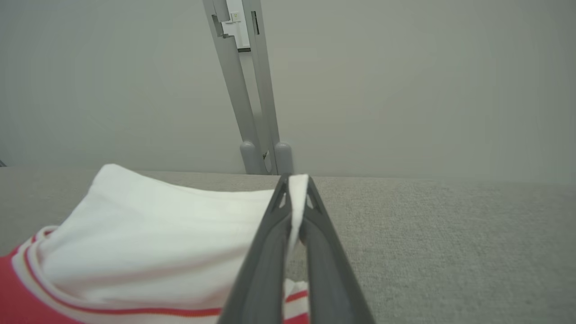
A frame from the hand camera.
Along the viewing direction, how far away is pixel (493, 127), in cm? It's about 45.2 cm away.
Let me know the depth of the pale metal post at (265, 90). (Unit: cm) About 45.5 cm.
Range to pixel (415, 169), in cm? It's roughly 53.3 cm from the lens.
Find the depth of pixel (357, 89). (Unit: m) It's 0.432 m away.
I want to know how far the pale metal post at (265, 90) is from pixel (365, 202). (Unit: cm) roughly 32.4 cm
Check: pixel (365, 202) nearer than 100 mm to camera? No
